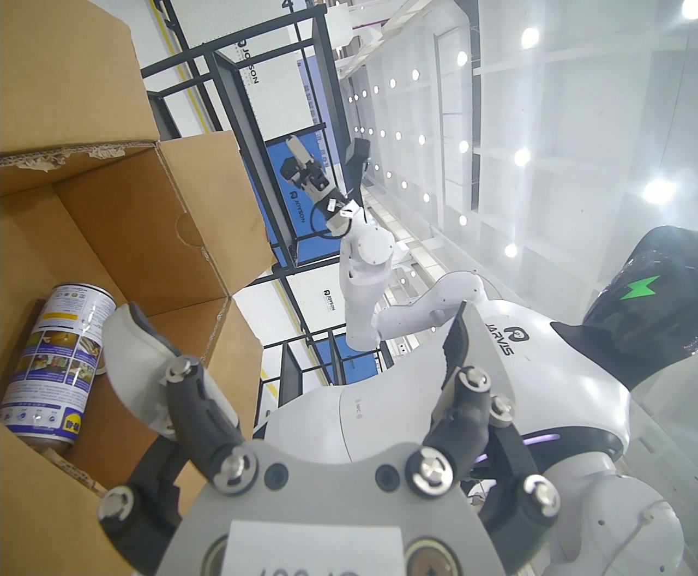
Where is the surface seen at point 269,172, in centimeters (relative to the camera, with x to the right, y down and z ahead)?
(-28.9, -54.4, 116.7)

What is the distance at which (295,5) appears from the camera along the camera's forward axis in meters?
2.274

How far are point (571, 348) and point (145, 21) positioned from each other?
316.4 cm

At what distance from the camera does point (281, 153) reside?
2.764 metres

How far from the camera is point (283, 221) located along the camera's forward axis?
1.178m

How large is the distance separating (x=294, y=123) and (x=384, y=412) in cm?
294.5

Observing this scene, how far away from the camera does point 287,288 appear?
11.022ft

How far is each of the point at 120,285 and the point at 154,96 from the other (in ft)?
3.351

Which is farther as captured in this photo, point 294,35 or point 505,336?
point 294,35

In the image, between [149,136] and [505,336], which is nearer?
[149,136]

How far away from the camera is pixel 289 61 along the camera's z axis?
7.627 feet

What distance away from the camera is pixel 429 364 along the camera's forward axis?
47.7 cm

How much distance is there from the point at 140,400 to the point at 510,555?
4.25 inches

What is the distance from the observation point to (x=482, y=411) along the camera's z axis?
0.073 m

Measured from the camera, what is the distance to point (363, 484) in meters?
0.057

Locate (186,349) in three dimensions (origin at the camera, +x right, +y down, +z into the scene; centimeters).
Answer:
(-18.1, 6.9, 31.6)

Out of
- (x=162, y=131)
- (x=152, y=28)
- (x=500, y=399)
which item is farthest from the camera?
(x=152, y=28)

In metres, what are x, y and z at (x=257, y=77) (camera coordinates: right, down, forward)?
(-0.726, -2.042, 2.385)

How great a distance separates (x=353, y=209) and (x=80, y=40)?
404 mm

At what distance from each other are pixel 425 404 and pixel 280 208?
41.81 inches

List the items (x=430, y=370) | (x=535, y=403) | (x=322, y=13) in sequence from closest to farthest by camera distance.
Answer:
(x=535, y=403) → (x=430, y=370) → (x=322, y=13)

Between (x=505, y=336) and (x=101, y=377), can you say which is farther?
(x=505, y=336)

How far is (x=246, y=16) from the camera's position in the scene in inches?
84.33
